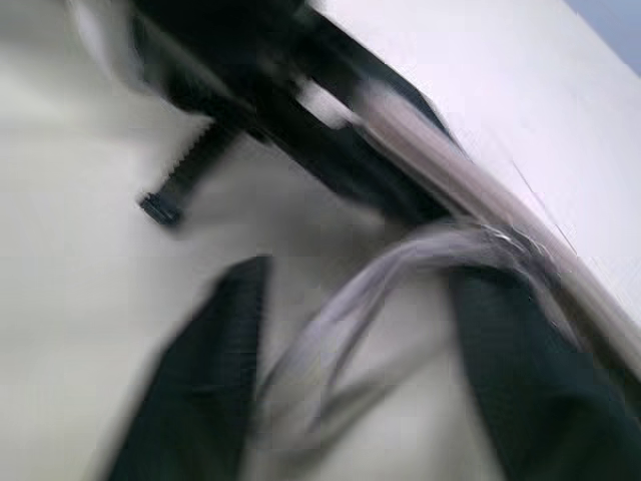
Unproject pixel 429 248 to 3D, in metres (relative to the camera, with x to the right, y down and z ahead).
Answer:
(0.024, 0.002, 0.084)

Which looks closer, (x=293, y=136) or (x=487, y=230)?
(x=487, y=230)

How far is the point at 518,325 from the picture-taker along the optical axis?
0.069 metres

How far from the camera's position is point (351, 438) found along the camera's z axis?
0.104m

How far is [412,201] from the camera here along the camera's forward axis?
3.75 inches

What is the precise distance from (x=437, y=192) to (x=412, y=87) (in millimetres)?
32

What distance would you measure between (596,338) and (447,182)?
0.041 metres

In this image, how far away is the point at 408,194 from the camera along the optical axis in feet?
0.314

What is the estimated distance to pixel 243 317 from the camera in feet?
0.247

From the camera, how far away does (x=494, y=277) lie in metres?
0.076

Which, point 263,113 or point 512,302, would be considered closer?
point 512,302

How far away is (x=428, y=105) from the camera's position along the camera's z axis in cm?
9.7

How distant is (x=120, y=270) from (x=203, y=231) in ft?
0.093

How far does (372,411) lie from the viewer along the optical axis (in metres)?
0.109

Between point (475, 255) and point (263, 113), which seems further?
point (263, 113)

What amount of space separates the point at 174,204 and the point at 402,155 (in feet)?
0.251

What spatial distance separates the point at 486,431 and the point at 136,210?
0.394 ft

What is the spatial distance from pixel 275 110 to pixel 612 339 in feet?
0.307

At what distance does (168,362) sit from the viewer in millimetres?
68

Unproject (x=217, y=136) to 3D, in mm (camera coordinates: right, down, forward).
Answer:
(-33, -35, 134)

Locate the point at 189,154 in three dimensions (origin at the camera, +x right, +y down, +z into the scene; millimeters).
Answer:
(-42, -29, 132)
